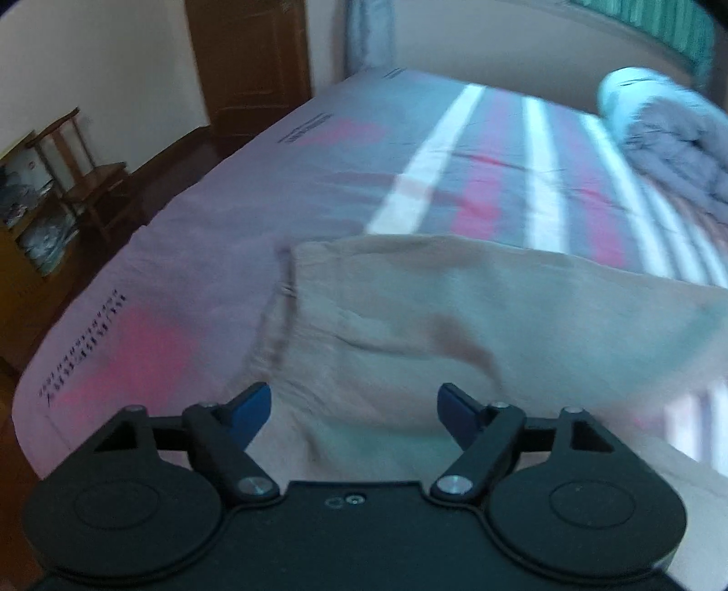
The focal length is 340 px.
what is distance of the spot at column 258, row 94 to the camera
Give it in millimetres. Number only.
1608
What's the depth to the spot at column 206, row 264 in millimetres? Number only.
363
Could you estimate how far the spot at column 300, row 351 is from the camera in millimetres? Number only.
255
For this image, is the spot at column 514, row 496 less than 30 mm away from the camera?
no
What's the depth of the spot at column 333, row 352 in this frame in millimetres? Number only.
253
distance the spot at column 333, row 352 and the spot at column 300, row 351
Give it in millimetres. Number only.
26
